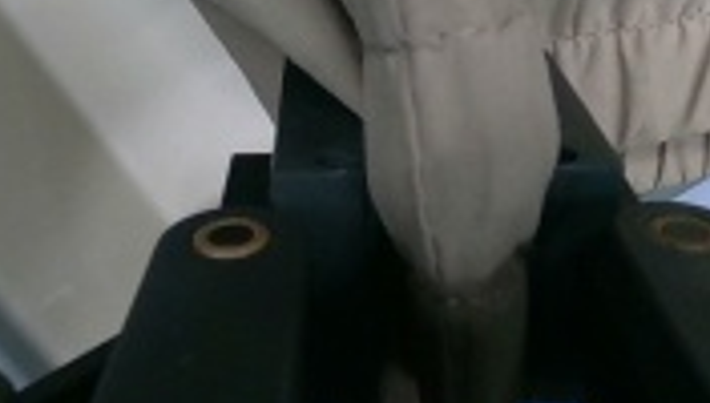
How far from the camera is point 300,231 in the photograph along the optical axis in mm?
81

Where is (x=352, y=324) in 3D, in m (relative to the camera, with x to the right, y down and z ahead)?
(0.000, 0.012, 0.090)

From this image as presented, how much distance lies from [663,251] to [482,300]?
1.8 centimetres

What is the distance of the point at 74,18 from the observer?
0.767 ft

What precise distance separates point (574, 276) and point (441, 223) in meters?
0.015

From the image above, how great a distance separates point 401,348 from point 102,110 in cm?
16.9

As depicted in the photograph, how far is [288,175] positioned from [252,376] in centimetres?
2.7

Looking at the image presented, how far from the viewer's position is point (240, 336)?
6.8 centimetres

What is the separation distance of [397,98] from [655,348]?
0.103 feet

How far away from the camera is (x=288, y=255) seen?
7.8 centimetres

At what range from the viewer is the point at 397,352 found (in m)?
0.095

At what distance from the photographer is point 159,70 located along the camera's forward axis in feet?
0.777

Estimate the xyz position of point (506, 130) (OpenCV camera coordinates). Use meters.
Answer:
(0.014, -0.007, 0.081)

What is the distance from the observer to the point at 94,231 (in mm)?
253

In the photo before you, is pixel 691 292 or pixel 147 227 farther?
pixel 147 227

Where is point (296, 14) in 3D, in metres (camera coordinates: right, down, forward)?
(-0.007, -0.021, 0.098)

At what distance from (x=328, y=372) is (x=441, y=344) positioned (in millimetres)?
12

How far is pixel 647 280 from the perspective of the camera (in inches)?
2.92

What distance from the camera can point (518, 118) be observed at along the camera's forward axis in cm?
8.1
